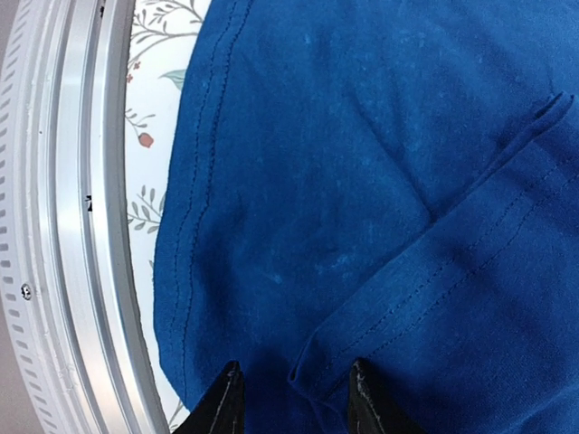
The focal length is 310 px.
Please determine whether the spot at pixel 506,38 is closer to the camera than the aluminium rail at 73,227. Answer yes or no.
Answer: Yes.
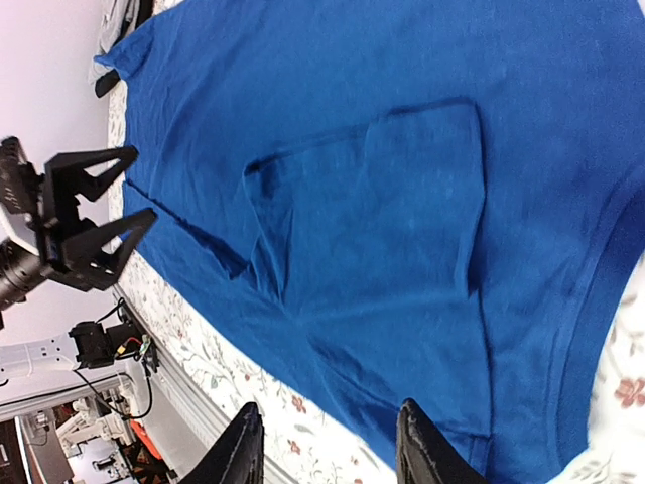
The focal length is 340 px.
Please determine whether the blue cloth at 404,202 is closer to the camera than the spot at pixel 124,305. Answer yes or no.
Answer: Yes.
